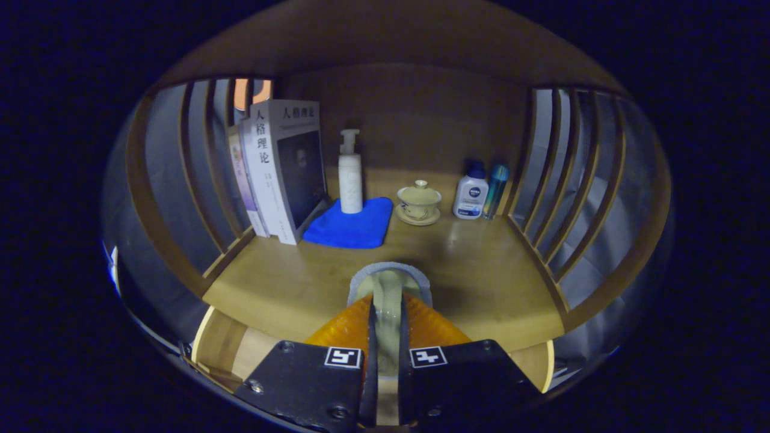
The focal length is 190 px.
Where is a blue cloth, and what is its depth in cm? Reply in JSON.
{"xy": [343, 230], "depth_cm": 31.4}
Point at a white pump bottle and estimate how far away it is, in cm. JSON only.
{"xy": [351, 194], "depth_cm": 36.3}
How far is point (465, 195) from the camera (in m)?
0.360
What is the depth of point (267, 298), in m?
0.199
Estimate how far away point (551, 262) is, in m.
0.229
